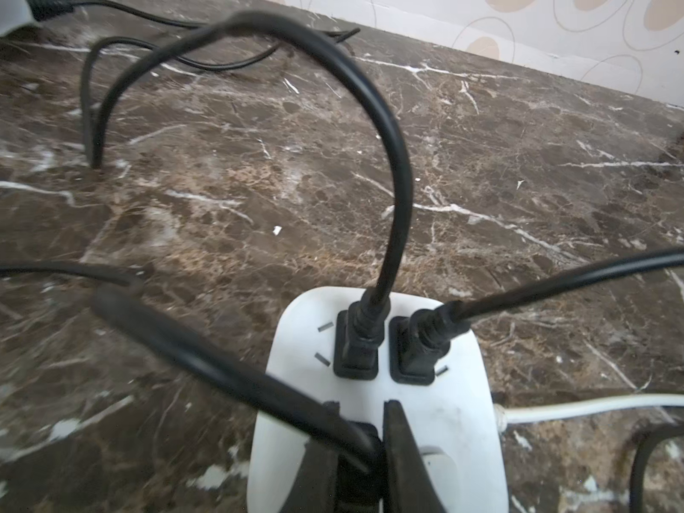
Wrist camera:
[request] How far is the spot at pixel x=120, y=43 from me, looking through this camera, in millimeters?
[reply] approx. 283 millimeters
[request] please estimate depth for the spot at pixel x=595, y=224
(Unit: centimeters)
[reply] approx. 24.2 centimeters
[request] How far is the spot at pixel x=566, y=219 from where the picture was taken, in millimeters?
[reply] approx. 239 millimeters
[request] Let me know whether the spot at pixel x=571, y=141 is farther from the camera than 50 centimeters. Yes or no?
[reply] no
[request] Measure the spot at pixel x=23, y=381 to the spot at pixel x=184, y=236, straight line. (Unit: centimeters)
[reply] approx. 8.9 centimeters
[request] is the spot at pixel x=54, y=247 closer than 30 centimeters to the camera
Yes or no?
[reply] yes
